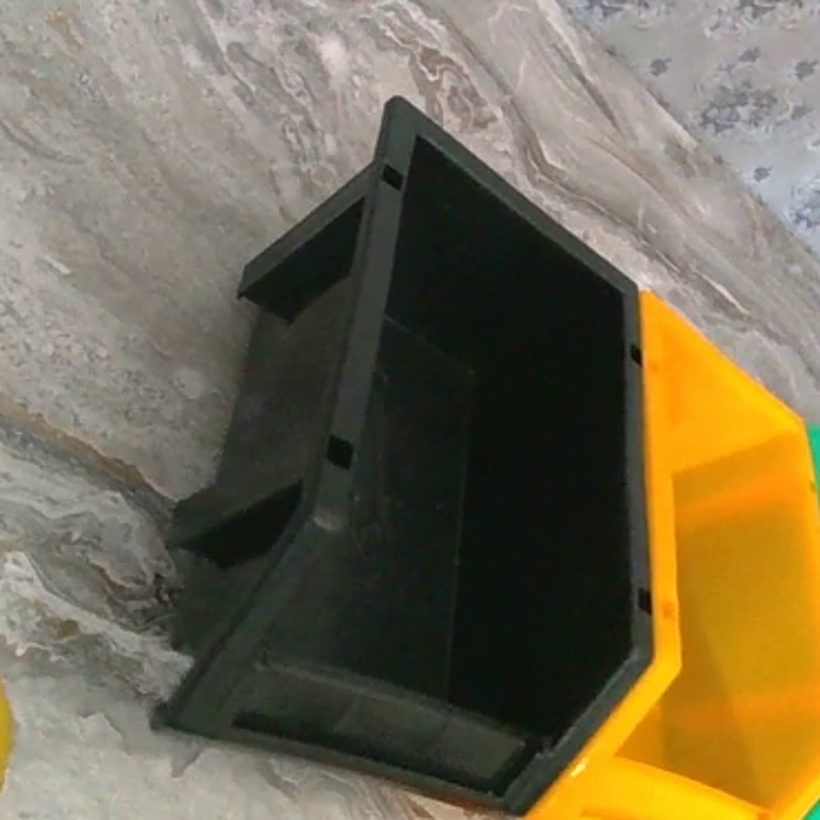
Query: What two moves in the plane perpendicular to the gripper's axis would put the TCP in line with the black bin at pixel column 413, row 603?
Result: You'd move 8mm to the left and 133mm down.
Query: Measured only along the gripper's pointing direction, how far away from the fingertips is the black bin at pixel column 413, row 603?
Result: About 177mm, forward only.
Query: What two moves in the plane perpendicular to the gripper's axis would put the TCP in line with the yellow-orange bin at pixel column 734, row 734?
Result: It's 117mm to the right and 200mm down.
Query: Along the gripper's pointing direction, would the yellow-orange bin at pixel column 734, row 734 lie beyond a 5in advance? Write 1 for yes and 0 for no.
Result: 1
